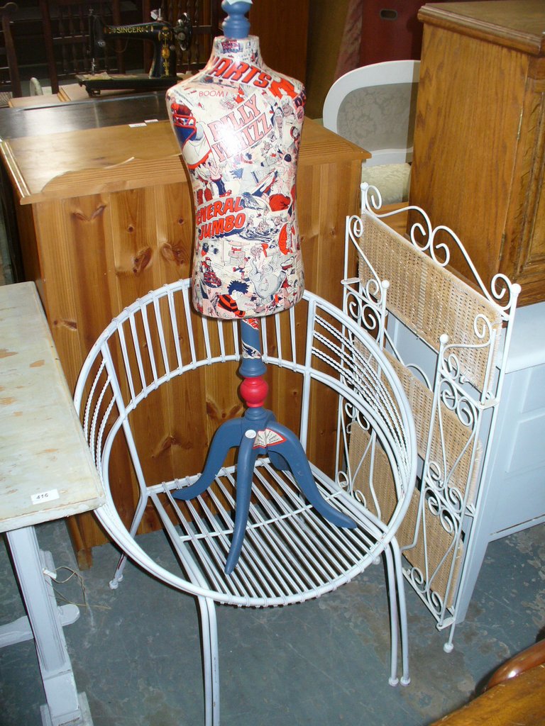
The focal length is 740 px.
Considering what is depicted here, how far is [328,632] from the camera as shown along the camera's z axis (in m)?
1.68

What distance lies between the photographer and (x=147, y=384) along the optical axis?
1.72 meters

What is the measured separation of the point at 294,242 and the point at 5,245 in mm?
1922

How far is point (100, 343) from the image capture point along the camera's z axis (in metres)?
1.43

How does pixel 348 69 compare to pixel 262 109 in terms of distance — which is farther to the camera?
pixel 348 69

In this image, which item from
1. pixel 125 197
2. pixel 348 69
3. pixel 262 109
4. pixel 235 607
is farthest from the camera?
pixel 348 69

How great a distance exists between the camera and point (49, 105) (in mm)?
1851

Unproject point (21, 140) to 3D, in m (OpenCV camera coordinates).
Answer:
(-0.54, -0.48, 1.59)

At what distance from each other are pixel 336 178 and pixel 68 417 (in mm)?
772

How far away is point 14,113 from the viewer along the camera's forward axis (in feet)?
5.83

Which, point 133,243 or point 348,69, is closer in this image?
point 133,243

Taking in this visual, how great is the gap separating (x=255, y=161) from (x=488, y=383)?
56 centimetres

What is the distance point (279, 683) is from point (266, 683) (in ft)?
0.09

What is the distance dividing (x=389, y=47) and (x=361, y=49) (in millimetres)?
127

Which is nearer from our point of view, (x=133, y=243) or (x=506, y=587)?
(x=133, y=243)

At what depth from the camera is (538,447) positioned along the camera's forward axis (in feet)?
4.93

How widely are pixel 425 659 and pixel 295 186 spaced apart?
1.07 metres

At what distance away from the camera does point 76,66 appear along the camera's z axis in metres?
4.03

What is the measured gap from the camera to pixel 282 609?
1736mm

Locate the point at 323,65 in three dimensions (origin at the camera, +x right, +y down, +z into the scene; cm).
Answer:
(25, -146, 362)

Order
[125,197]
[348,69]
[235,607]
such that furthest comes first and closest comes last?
[348,69] > [235,607] > [125,197]

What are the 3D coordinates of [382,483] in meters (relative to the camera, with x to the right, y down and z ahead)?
(0.27, 0.29, 1.79)

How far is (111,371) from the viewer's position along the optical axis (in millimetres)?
1480
